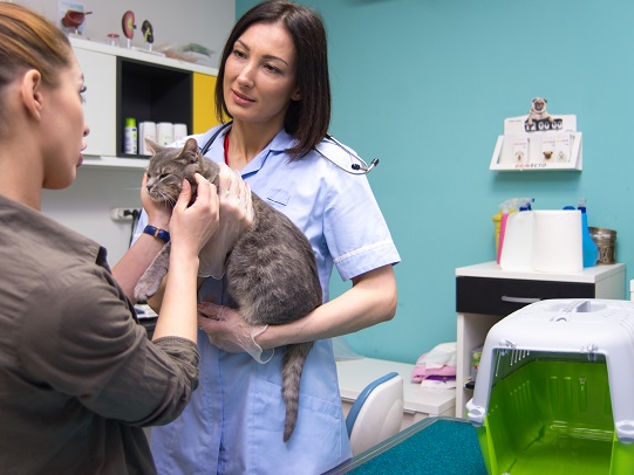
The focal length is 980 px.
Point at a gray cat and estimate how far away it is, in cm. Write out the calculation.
Position in the image: (250, 262)
Endpoints: (154, 143), (297, 417)
Span in the image = sqrt((297 - 154)^2 + (417 - 143)^2) = 309 px
Actual span: about 65.0 cm
Depth = focal length * actual span / span in the image = 980 * 65.0 / 309 = 206.1 cm
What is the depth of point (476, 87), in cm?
350.6
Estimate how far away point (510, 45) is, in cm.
342.5
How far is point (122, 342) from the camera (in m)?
1.517
